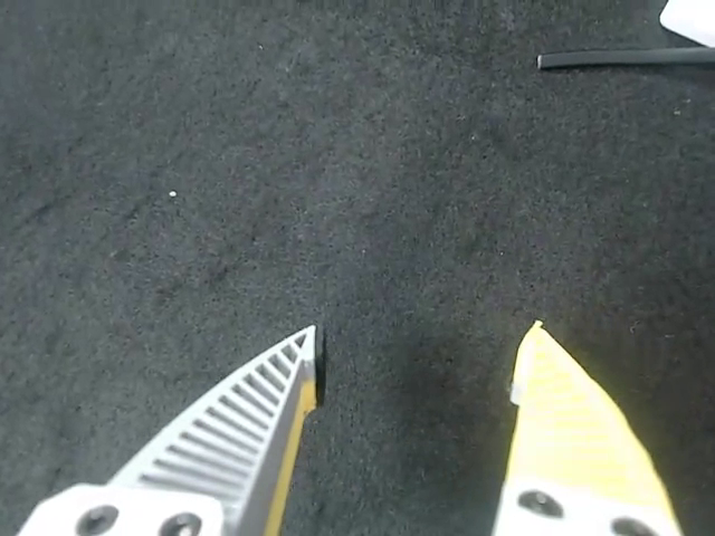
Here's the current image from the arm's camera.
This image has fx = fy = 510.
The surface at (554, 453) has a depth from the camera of 9cm.
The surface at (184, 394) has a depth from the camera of 16cm.
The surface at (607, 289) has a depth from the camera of 16cm.
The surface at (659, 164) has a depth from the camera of 17cm.
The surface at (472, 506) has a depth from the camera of 15cm.
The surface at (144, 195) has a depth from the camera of 18cm.
